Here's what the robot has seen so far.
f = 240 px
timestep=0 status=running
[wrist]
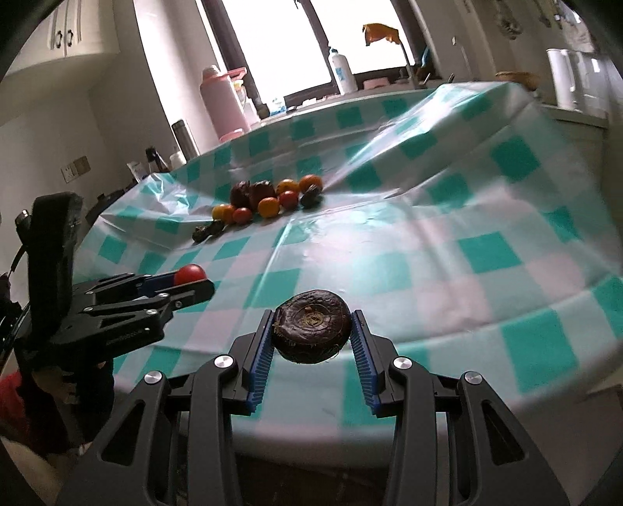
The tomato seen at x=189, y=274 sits eighteen centimetres from the camera.
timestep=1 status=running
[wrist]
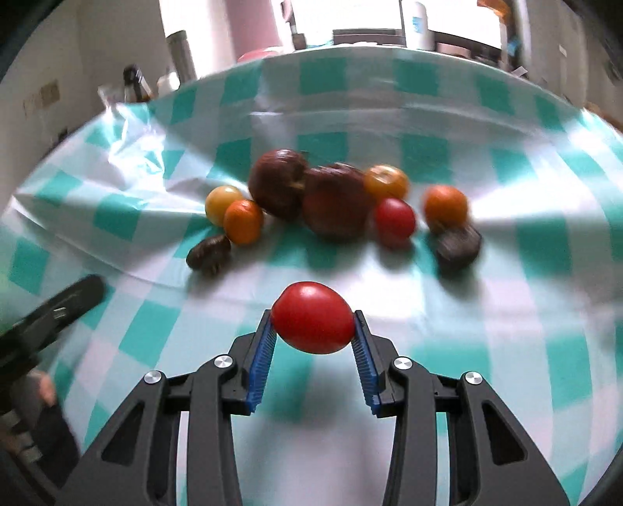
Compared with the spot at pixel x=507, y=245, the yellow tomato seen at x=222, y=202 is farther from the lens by five centimetres.
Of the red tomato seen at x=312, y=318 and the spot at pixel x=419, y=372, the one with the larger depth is the red tomato seen at x=312, y=318.
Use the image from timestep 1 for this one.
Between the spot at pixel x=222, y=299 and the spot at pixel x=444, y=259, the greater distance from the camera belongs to the spot at pixel x=222, y=299.
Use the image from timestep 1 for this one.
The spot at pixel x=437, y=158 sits twenty-one centimetres from the camera.
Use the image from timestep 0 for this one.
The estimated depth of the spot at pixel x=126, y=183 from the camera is eighty-seven centimetres.
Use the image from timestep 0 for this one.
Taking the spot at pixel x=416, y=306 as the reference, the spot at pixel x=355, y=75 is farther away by seventy-three centimetres.
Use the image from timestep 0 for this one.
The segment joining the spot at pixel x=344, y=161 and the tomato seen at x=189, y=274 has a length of thirty-nine centimetres.
